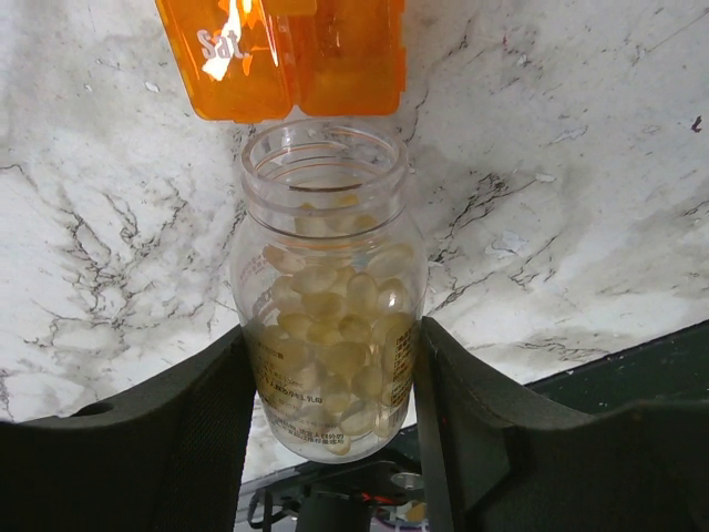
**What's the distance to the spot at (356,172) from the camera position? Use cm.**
around 10.8 centimeters

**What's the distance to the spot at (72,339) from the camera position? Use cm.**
around 26.7 centimeters

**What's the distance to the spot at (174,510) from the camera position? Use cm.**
around 7.4 centimeters

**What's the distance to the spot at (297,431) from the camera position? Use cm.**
around 12.3 centimeters

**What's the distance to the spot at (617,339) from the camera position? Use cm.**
around 19.5 centimeters

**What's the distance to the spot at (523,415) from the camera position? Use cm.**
around 6.7 centimeters

